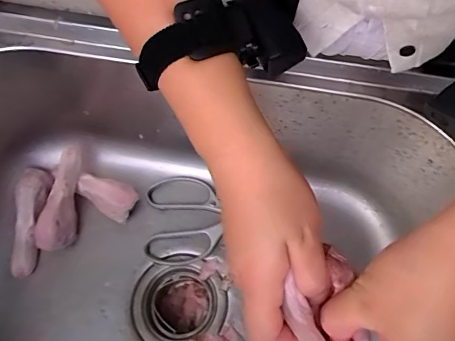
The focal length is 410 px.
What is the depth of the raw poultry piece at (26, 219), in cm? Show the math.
Endpoints: (37, 168), (16, 277)
True size ≈ 13.2 cm
Size in pixels = √((37 - 16)² + (277 - 168)²) = 111 px
Distance from the camera = focal length · true size / size in pixels = 410 · 13.2 / 111 = 48.8 cm
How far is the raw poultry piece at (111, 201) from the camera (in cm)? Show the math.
Endpoints: (79, 178), (132, 208)
True size ≈ 7.7 cm
Size in pixels = √((132 - 79)² + (208 - 178)²) = 61 px
Distance from the camera = focal length · true size / size in pixels = 410 · 7.7 / 61 = 51.8 cm
